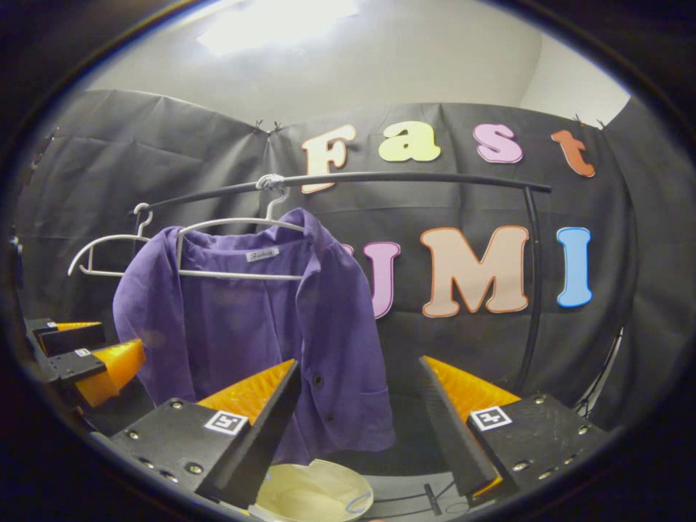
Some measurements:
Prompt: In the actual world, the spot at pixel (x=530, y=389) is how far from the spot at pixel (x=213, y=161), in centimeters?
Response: about 162.2 cm

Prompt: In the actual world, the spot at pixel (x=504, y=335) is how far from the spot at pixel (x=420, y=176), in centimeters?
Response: about 60.8 cm

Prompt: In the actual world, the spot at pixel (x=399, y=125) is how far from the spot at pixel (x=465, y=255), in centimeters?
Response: about 66.9 cm

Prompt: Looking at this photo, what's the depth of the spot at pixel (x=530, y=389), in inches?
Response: about 19.2 in

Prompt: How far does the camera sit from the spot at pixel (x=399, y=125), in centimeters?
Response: about 79.7 cm

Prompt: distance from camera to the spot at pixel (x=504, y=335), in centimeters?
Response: about 56.8 cm

